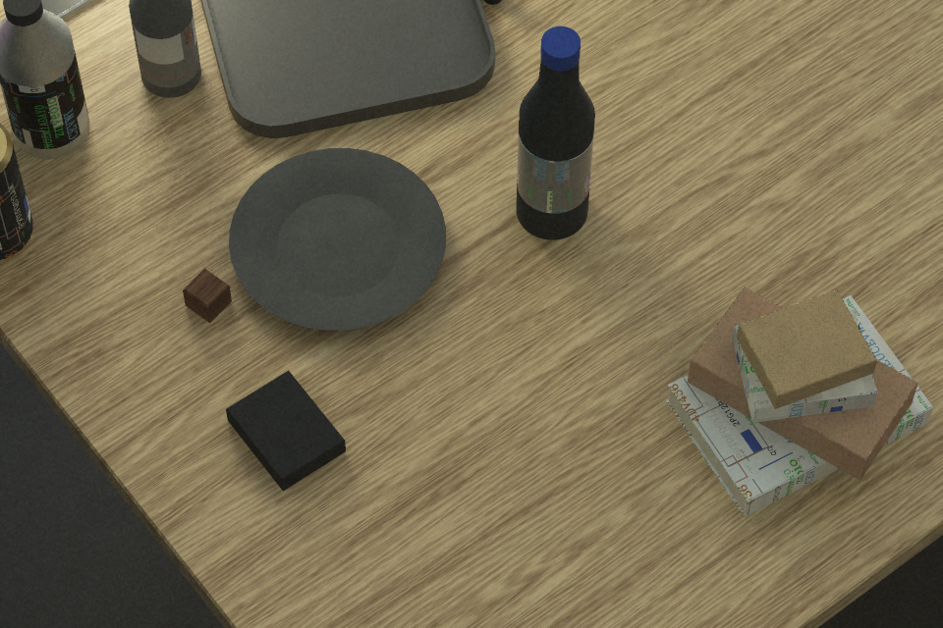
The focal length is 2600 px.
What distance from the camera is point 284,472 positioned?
2.019 metres

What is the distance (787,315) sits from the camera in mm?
1994

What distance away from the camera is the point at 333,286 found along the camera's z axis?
2.126m

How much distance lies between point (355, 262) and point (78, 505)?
3.283 feet

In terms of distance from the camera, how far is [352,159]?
2.179 meters

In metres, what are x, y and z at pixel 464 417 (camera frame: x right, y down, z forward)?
(-0.006, 0.082, 2.068)

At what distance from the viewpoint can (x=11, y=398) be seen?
10.189 feet

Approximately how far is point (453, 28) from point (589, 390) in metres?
0.376

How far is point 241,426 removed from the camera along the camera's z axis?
2040 mm

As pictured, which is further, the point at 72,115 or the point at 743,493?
the point at 72,115

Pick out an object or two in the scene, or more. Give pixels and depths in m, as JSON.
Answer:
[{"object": "box", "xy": [286, 430], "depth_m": 2.038}]

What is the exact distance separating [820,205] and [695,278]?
0.424 ft

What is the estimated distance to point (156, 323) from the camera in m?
2.112

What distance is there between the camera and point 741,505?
2024 mm

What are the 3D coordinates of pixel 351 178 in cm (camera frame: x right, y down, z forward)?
(-10.1, -11.4, 217.4)

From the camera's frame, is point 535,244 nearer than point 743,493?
No

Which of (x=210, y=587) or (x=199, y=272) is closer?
(x=210, y=587)

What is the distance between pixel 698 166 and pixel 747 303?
0.610ft
